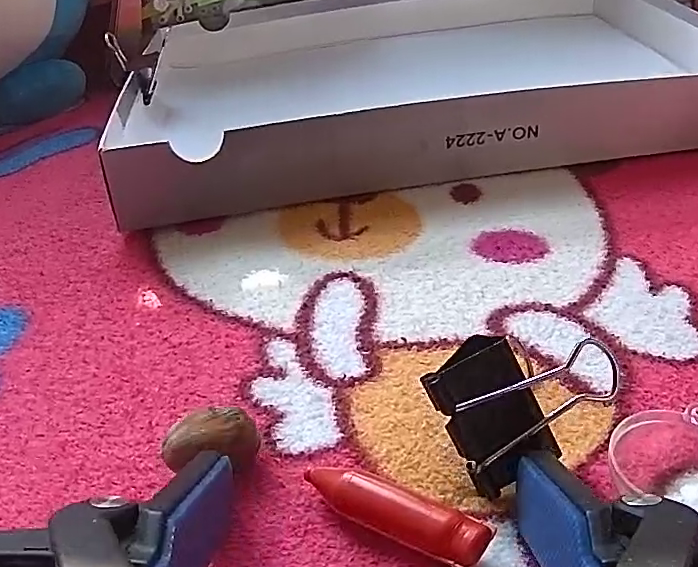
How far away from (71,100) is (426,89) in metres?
0.225

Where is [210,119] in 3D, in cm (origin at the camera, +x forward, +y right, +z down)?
(37.4, -7.1, -8.4)

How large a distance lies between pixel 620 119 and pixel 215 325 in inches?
6.93

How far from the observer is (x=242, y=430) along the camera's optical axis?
0.566 ft

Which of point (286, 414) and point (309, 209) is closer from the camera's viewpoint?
point (286, 414)

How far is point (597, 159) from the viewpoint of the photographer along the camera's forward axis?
11.37 inches

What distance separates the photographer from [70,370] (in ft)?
0.719

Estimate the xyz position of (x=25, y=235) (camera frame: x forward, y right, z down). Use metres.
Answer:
(0.293, -0.136, -0.020)

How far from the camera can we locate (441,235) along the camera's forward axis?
0.257m

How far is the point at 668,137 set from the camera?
286mm

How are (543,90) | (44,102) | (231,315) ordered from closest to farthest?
(231,315)
(543,90)
(44,102)

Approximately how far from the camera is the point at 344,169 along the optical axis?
0.909 ft

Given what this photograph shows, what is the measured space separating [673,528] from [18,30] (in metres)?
0.436

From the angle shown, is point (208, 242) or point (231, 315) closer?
point (231, 315)

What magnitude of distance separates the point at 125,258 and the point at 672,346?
0.628 ft

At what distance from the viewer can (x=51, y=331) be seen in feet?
0.780

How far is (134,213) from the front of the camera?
27.5 cm

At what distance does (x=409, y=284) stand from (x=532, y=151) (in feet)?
0.289

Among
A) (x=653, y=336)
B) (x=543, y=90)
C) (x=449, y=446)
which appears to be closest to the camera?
(x=449, y=446)

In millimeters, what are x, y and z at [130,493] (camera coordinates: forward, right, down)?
(174, -54, 52)

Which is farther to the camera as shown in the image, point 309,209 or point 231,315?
point 309,209

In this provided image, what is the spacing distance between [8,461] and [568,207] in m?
0.206

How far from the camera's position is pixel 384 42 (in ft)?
1.498
